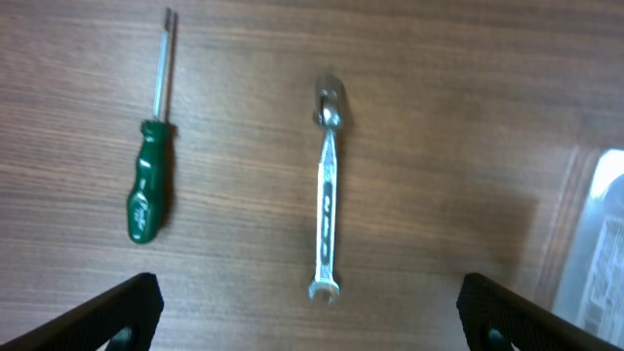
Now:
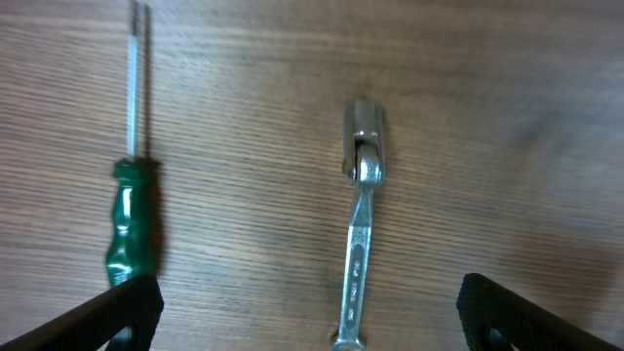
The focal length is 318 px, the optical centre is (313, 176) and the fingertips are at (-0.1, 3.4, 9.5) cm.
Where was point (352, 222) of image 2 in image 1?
[321, 162]
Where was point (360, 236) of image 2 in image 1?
[328, 174]
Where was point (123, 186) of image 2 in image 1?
[146, 138]
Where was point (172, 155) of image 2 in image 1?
[185, 121]
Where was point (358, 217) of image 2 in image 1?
[325, 156]
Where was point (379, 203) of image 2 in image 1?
[344, 158]
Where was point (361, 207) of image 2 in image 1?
[327, 145]
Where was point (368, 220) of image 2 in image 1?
[333, 159]
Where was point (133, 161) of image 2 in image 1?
[156, 122]
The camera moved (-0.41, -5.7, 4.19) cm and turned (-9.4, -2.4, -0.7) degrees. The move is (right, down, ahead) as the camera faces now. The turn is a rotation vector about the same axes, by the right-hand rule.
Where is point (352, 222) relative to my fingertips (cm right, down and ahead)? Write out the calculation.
Same point in image 1: (321, 162)
Lens distortion: small
Corrected for the turn = (321, 162) rotated by (9.4, 2.4, 0.7) degrees = (335, 109)
Disparity in y = 109 − 222 = -113 px
Pixels from centre = 109 − 176 = -67 px
Depth = (focal length × move down − pixels from centre × move ahead) / disparity = (318 × (-5.7) − (-67) × 4.19) / (-113) = (-1812.6 − (-280.73)) / (-113) = -1531.87 / (-113) = 13.6 cm
Right of the camera = (x − centre x) × depth / focal length = (352 − 313) × 13.6 / 318 = 1.7 cm
Down from the camera = (y − centre y) × depth / focal length = (222 − 176) × 13.6 / 318 = 2.0 cm
From the fingertips = (right, down, depth) − fingertips = (1.7, 2.0, 13.6) − (-0.1, 3.4, 9.5) = (1.8, -1.4, 4.1) cm
Between the fingers? no
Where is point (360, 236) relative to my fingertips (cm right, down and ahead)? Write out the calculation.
Same point in image 1: (328, 174)
Lens distortion: small
Corrected for the turn = (328, 174) rotated by (9.4, 2.4, 0.7) degrees = (342, 121)
Disparity in y = 121 − 236 = -115 px
Pixels from centre = 121 − 176 = -55 px
Depth = (focal length × move down − pixels from centre × move ahead) / disparity = (318 × (-5.7) − (-55) × 4.19) / (-115) = (-1812.6 − (-230.45)) / (-115) = -1582.15 / (-115) = 13.8 cm
Right of the camera = (x − centre x) × depth / focal length = (360 − 313) × 13.8 / 318 = 2.0 cm
Down from the camera = (y − centre y) × depth / focal length = (236 − 176) × 13.8 / 318 = 2.6 cm
From the fingertips = (right, down, depth) − fingertips = (2.0, 2.6, 13.8) − (-0.1, 3.4, 9.5) = (2.1, -0.8, 4.3) cm
Between the fingers? no
